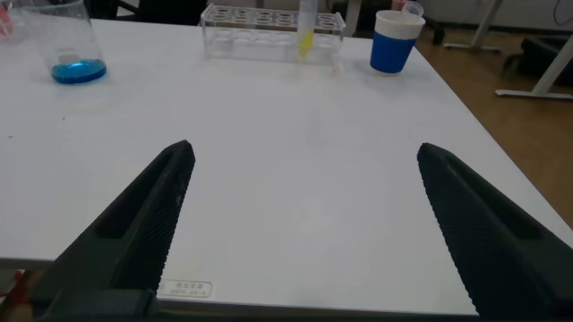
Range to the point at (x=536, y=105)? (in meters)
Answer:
Estimated at 1.989 meters.
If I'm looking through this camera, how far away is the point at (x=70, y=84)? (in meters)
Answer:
It's roughly 0.423 meters from the lens.
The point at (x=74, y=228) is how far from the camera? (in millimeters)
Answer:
It's roughly 252 millimeters from the lens.
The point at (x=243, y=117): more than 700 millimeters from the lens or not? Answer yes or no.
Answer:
no
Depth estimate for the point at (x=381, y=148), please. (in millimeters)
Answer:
Approximately 364 millimeters.
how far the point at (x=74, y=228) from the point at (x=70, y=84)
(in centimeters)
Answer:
About 27.7 centimeters apart.
